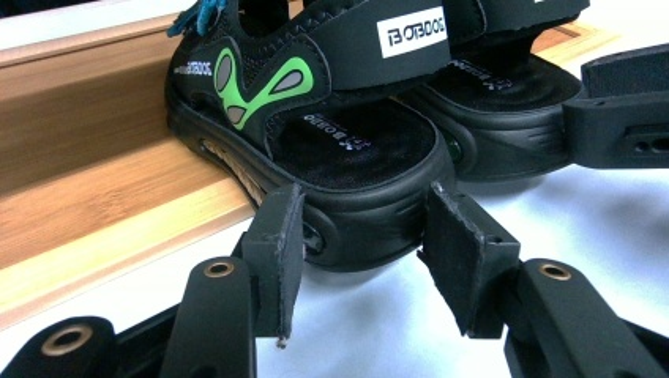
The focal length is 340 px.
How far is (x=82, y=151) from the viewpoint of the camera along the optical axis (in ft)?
0.59

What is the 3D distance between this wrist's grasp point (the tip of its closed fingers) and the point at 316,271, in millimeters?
40

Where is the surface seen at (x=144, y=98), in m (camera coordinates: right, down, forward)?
(-0.118, -0.056, 0.211)

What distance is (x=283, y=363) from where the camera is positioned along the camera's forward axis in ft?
0.38

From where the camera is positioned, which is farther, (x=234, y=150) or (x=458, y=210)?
(x=234, y=150)

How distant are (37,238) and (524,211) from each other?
8.42 inches

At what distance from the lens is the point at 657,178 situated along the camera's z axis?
171 mm

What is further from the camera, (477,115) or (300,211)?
(477,115)

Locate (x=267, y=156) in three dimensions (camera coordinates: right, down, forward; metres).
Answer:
(-0.024, -0.012, 0.122)

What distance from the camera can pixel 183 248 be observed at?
0.14 meters

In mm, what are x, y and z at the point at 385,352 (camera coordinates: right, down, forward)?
(18, 57, 119)

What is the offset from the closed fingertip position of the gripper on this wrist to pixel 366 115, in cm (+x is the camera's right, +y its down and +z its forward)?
(0.2, -3.4, 1.1)

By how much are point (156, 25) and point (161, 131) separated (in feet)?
0.46

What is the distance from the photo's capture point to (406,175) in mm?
92

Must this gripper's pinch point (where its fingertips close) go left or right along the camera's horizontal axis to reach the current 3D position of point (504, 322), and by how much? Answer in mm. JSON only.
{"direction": "right", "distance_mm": 26}

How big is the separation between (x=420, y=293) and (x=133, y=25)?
0.972 feet

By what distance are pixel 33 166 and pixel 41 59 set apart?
0.405 feet

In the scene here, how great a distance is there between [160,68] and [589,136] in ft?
0.81

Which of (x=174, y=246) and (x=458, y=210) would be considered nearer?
(x=458, y=210)

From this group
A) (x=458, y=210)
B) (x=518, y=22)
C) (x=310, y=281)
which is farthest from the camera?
(x=310, y=281)

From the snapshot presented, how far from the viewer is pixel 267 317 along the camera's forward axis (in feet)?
0.24

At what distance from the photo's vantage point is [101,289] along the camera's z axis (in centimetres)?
13.3

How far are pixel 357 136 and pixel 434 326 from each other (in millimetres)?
74

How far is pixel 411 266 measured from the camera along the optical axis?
0.14 m

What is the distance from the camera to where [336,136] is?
119mm

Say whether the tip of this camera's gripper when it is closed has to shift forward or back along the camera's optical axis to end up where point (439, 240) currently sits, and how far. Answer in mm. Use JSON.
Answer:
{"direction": "back", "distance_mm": 27}

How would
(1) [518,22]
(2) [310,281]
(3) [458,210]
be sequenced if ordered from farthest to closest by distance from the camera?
(2) [310,281] → (1) [518,22] → (3) [458,210]
